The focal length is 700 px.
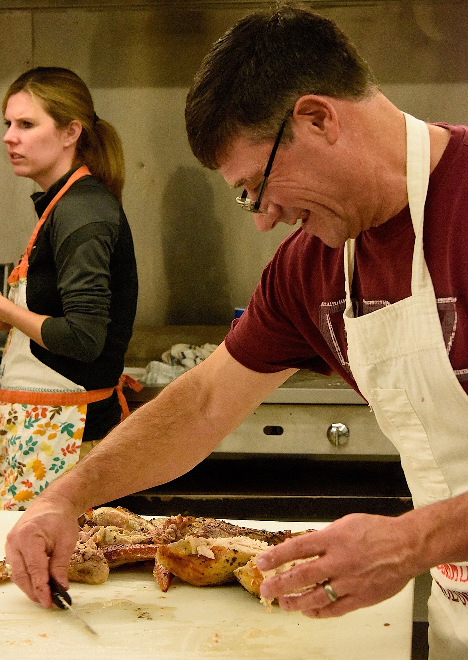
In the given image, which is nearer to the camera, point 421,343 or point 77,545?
point 421,343

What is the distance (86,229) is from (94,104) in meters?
1.73

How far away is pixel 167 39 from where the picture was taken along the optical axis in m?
3.61

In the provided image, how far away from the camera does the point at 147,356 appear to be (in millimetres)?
3623

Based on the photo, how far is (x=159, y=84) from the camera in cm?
367

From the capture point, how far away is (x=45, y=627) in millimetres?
1208

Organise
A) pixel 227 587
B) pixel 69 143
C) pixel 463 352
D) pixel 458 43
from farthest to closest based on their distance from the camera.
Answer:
pixel 458 43, pixel 69 143, pixel 227 587, pixel 463 352

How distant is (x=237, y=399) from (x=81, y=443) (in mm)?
886

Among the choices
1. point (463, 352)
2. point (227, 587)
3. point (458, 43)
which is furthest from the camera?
point (458, 43)

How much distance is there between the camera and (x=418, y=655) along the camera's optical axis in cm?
151

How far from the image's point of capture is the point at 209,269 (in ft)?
12.3

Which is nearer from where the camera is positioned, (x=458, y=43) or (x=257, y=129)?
(x=257, y=129)

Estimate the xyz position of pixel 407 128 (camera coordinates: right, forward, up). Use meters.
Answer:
(0.30, 1.21, 0.35)

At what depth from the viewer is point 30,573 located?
1.26 metres

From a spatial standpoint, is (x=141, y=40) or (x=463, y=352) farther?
(x=141, y=40)

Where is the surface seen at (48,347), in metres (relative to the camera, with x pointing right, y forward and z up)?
(-0.59, 2.22, -0.06)

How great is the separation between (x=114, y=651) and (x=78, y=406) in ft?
4.14

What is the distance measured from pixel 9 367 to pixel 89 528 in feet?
3.30

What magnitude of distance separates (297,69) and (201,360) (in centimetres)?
213

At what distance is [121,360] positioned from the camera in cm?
245

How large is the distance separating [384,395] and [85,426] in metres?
1.36

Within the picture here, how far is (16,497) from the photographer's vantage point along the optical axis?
2266 millimetres

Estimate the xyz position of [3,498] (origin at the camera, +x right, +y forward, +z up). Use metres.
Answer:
(-0.75, 2.28, -0.55)
